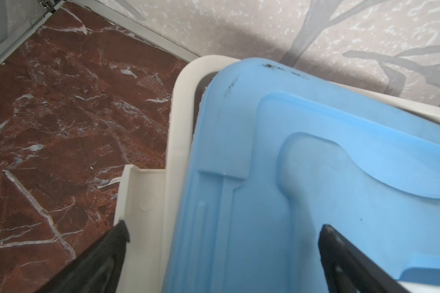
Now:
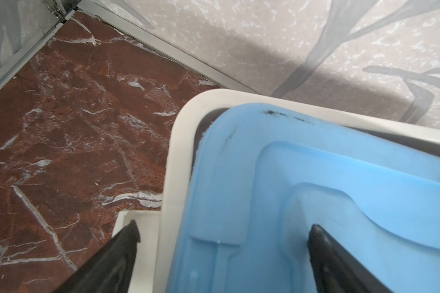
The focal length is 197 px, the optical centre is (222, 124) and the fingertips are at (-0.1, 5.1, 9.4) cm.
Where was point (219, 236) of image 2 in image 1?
[224, 169]
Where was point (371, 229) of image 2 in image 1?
[359, 175]
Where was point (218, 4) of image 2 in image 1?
out of view
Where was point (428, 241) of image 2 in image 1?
[409, 188]
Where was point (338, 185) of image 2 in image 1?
[330, 136]
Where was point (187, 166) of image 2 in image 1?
[189, 120]
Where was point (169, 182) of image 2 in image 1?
[173, 133]
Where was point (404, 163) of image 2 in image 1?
[389, 118]
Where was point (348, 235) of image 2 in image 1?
[340, 178]
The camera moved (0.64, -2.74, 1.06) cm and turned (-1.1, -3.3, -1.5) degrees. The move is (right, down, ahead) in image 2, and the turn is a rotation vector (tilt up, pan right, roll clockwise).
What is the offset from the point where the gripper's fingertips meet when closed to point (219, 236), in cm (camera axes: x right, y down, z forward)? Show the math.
Match in image 1: (224, 169)
Lens distortion: small
With the camera's turn undone = (224, 169) rotated by (1.1, 3.3, 1.5) degrees = (234, 165)
Parallax in y = 165 - 236 = -71 px
Pixels from centre = 165 - 124 = 41 px
Depth = (focal length * move down - pixels from centre * move ahead) / parallax = (197 * (-2.74) - 41 * 1.06) / (-71) = (-539.78 - 43.46) / (-71) = -583.24 / (-71) = 8.2 cm
Right of the camera ~ -0.1 cm
Down from the camera ~ 4.4 cm
Offset = (right, down, depth) - fingertips = (-0.1, 4.4, 8.2) - (-0.1, 5.1, 9.4) = (0.0, -0.7, -1.2) cm
If I closed now, would that point be between the fingertips? maybe
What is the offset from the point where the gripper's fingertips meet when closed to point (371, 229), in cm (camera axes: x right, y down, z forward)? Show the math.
Match in image 1: (359, 175)
Lens distortion: small
With the camera's turn undone = (359, 175) rotated by (1.1, 3.3, 1.5) degrees = (374, 177)
Parallax in y = 177 - 229 = -52 px
Pixels from centre = 177 - 124 = 53 px
Depth = (focal length * move down - pixels from centre * move ahead) / parallax = (197 * (-2.74) - 53 * 1.06) / (-52) = (-539.78 - 56.18) / (-52) = -595.96 / (-52) = 11.5 cm
Right of the camera ~ 8.7 cm
Down from the camera ~ 5.8 cm
Offset = (right, down, depth) - fingertips = (8.7, 5.8, 11.5) - (-0.1, 5.1, 9.4) = (8.8, 0.7, 2.1) cm
If I closed now, would that point be between the fingertips? no
